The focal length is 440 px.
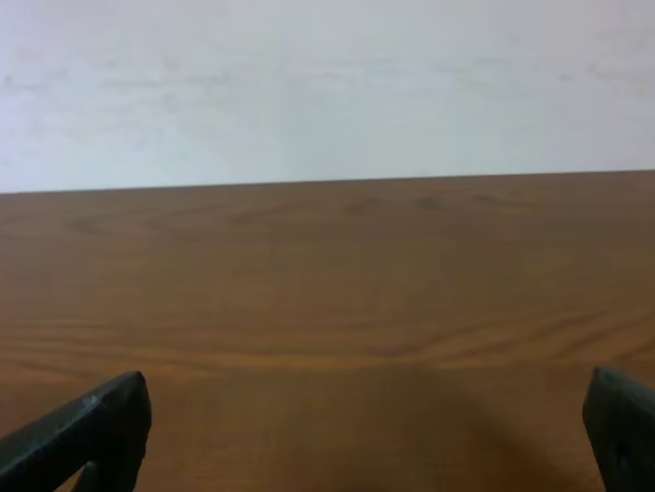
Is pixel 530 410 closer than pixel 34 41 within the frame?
Yes

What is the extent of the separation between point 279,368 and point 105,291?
0.202 m

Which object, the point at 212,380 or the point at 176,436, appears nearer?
the point at 176,436

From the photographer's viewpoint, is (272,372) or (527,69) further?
(527,69)

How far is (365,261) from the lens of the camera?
1.438 feet

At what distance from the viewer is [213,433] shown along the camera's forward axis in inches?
11.22

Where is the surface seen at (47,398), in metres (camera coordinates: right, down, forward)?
(-0.194, 0.106, 0.322)

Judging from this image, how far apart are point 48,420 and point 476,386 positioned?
27.6cm

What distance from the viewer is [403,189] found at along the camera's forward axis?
1.901 feet

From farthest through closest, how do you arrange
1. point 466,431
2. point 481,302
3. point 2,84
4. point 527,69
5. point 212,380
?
1. point 2,84
2. point 527,69
3. point 481,302
4. point 212,380
5. point 466,431

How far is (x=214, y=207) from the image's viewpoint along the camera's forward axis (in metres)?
0.569

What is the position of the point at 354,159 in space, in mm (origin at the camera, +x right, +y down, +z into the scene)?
(38, -118, 600)

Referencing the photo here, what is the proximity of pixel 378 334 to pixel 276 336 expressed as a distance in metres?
0.081

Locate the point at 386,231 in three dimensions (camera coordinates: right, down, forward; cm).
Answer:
(6.7, -1.6, 48.6)

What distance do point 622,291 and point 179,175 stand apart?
546mm

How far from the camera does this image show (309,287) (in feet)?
1.343

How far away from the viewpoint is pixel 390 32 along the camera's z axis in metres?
0.518

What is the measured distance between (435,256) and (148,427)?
1.216 ft

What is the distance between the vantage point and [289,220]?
1.717 ft

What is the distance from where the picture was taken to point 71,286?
44.1 centimetres

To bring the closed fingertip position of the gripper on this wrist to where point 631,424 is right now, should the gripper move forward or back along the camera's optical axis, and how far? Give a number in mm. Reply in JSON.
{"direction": "back", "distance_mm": 19}

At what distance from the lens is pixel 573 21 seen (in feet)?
1.646

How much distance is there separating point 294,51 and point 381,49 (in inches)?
4.14

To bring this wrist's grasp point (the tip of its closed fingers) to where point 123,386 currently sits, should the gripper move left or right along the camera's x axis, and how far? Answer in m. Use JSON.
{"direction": "left", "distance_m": 0.048}

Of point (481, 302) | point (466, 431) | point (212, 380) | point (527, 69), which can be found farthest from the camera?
point (527, 69)

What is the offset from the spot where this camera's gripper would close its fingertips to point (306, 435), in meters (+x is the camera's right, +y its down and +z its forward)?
(-0.020, 0.084, 0.184)

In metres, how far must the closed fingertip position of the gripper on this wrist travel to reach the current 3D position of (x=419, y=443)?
0.197
